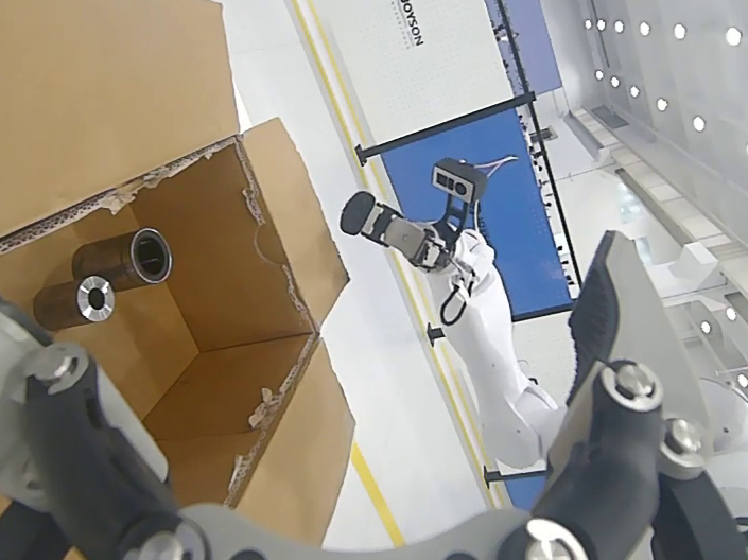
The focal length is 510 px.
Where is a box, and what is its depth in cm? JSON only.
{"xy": [69, 115], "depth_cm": 27.7}
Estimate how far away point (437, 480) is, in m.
3.136
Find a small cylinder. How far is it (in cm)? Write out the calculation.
Pixel: (129, 258)
Edges: (73, 275), (170, 251)
Apparent size = √((170 − 73)² + (275 − 251)²) = 100 px
True size ≈ 8.5 cm
Depth = focal length × true size / apparent size = 510 × 8.5 / 100 = 43.4 cm
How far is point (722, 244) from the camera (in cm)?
646.2
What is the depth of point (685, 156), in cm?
717.6
